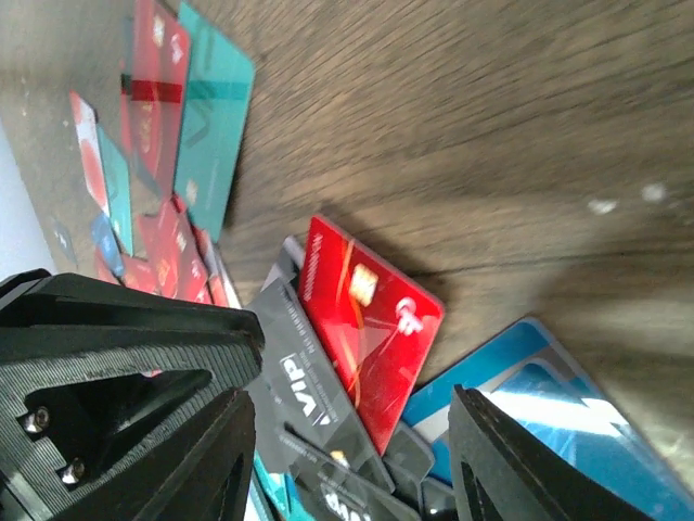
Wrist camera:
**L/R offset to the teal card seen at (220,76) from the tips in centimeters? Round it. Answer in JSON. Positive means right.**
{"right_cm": -5}

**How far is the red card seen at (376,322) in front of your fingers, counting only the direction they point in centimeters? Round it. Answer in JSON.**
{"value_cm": 4}

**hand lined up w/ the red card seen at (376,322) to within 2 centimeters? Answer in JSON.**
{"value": true}

